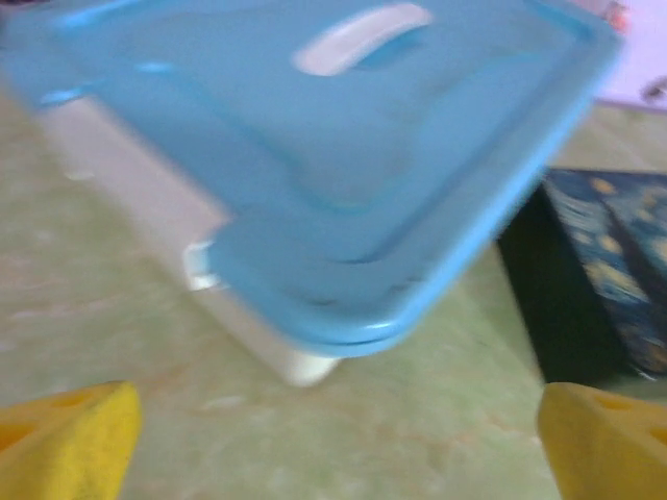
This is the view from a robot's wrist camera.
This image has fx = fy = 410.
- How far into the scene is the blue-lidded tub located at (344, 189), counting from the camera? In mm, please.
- Approx. 168 mm
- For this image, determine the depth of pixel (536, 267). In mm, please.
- Approx. 342 mm
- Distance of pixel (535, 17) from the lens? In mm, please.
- Approx. 285 mm
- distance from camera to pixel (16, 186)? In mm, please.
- Approx. 357 mm
